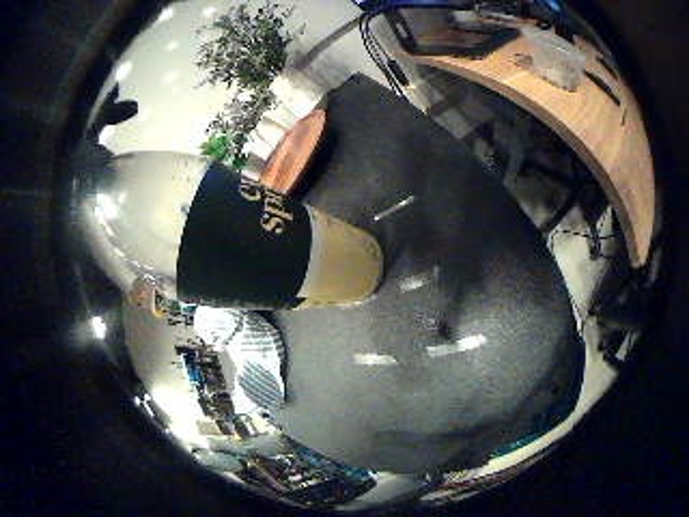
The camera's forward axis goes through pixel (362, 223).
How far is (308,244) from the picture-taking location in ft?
0.28

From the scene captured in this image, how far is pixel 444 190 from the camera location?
0.15m

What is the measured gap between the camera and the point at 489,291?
9.8 cm

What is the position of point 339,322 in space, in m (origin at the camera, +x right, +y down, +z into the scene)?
(-0.031, 0.118, 0.163)

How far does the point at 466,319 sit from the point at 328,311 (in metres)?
0.15

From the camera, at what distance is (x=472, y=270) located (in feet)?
0.36

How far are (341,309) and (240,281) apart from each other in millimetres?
139

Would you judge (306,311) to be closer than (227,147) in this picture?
Yes

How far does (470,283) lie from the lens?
0.11 meters

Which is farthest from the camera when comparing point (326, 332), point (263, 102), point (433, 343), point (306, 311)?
point (263, 102)

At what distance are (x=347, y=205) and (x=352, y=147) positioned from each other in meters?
0.11

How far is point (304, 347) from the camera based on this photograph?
0.18 m

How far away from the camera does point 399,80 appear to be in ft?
0.94

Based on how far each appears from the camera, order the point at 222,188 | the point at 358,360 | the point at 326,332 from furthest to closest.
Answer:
the point at 326,332 > the point at 358,360 > the point at 222,188

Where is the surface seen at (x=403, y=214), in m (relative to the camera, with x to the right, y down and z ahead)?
(0.039, -0.004, 0.164)

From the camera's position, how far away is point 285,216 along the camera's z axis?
7.9cm

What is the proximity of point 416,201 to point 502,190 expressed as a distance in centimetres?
8.3

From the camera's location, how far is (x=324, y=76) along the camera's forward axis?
0.44 metres

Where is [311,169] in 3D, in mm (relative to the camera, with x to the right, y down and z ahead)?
(-112, -100, 311)

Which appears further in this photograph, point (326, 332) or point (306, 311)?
point (306, 311)

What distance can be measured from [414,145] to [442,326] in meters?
0.20
